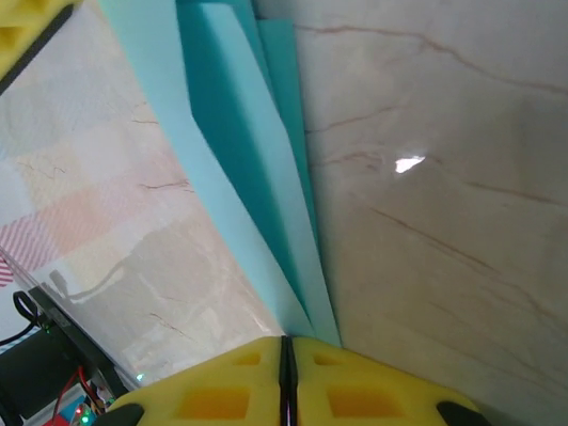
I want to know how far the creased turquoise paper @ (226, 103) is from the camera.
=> I'd say 6.6 centimeters.
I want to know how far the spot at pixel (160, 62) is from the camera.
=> I'd say 7.3 centimeters.
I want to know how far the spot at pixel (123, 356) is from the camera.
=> I'd say 27.3 centimeters.
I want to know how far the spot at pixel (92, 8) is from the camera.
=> I'd say 8.7 centimeters.
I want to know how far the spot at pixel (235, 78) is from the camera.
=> I'd say 6.1 centimeters.
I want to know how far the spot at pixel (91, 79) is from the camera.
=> I'd say 10.5 centimeters.
